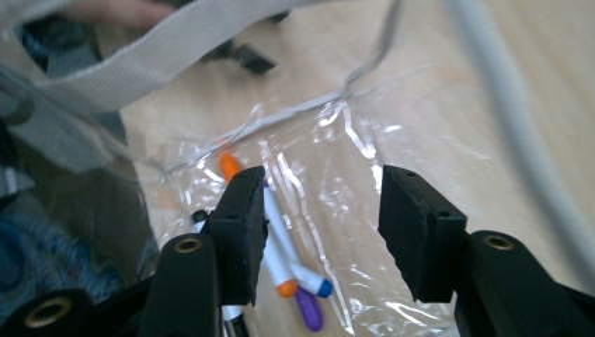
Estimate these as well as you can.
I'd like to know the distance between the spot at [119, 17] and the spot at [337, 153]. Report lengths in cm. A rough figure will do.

~21 cm

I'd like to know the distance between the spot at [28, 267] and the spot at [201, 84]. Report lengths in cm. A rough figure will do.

~24 cm

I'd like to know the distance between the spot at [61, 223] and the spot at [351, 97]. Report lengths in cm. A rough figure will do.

~35 cm

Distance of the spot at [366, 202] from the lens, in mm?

~286 mm

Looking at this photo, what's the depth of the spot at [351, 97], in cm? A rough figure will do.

~31 cm

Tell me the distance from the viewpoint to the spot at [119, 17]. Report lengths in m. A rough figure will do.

~0.23 m

